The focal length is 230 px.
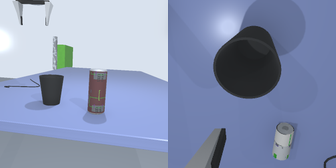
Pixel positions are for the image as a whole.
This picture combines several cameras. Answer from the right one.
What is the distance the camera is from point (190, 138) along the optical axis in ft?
1.588

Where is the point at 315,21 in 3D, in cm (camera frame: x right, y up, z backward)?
(9.8, 9.7, -34.6)

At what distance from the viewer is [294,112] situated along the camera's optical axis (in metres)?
0.433

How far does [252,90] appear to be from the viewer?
319mm

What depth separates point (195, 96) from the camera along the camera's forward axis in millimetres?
435

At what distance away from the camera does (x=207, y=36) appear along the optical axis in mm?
376

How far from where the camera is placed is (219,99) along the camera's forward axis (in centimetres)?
43.3

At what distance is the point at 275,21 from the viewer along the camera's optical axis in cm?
35.2

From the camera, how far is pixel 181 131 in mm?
477

